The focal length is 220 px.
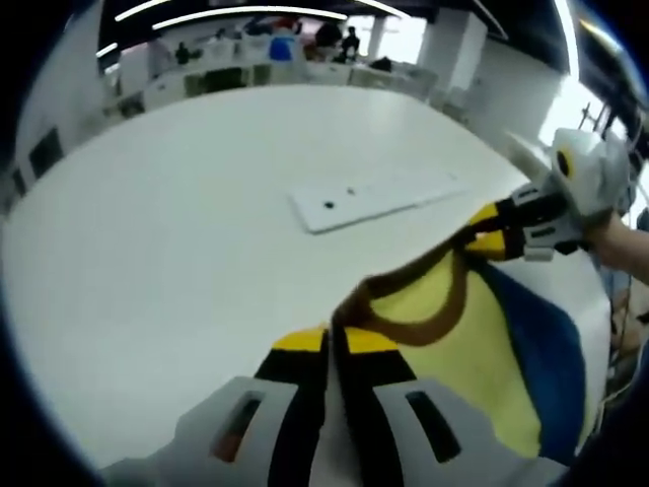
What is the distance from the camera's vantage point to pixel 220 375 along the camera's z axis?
0.099m

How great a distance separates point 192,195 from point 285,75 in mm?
1853

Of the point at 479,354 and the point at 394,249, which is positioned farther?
the point at 394,249

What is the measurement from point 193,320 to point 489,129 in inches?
198.04

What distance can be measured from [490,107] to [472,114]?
500mm

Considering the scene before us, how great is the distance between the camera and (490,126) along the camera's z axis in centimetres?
307.9

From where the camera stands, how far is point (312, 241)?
0.581 feet

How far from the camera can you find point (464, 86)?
273.9 cm

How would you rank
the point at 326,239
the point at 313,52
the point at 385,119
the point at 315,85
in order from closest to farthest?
the point at 326,239, the point at 385,119, the point at 315,85, the point at 313,52

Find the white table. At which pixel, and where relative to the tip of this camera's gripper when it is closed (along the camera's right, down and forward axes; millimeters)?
(152, 223), offset (-175, -64, 33)

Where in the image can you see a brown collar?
[426, 315]

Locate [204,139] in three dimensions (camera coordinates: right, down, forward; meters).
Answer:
(-0.200, -0.154, 0.269)

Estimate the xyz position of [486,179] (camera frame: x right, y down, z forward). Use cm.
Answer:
(31.4, -12.0, 34.8)

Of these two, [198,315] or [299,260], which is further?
[299,260]

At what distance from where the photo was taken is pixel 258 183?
0.215 metres

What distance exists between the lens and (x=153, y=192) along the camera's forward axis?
18.4cm

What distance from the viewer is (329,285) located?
0.154m

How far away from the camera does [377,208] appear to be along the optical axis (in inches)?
8.56

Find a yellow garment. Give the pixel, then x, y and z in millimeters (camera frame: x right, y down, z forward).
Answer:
(456,345), at (93, 81, 128)

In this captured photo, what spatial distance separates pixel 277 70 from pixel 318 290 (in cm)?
196.6
